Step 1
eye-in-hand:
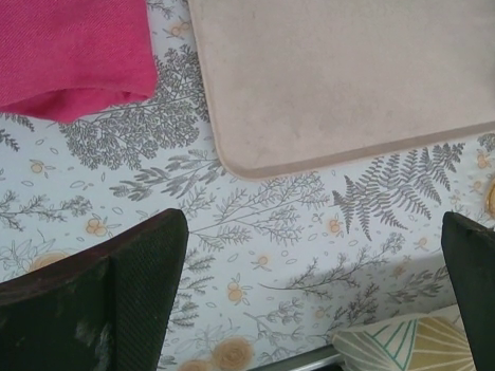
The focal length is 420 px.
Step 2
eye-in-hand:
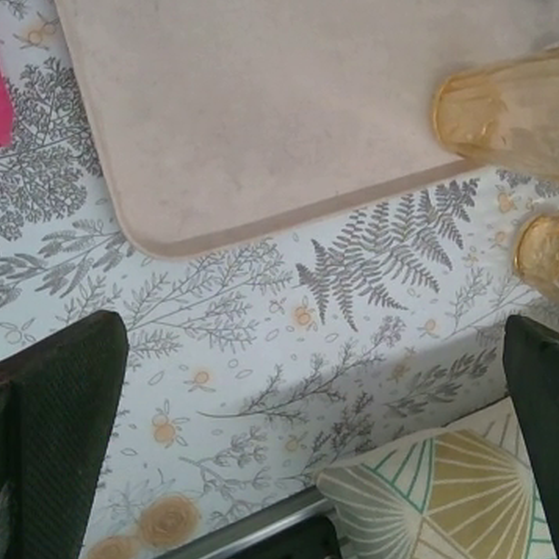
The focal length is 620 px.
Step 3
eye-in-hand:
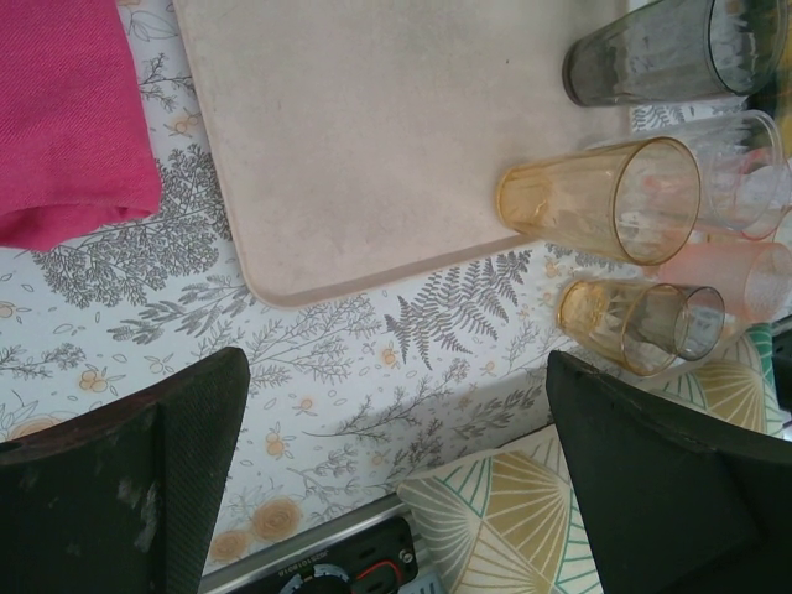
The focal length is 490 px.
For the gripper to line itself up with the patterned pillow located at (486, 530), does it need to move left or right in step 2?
right
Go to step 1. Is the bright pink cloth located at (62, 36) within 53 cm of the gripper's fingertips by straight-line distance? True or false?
true
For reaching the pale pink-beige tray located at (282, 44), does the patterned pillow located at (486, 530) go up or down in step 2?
up
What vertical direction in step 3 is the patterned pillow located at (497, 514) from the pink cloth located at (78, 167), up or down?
down
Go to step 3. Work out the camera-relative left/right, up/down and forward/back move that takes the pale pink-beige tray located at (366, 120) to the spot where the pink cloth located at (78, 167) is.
left: 15.7 cm; down: 6.0 cm; back: 9.5 cm
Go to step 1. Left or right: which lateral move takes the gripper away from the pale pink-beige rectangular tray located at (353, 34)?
left
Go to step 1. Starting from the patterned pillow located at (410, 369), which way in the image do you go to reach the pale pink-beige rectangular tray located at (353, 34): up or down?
up
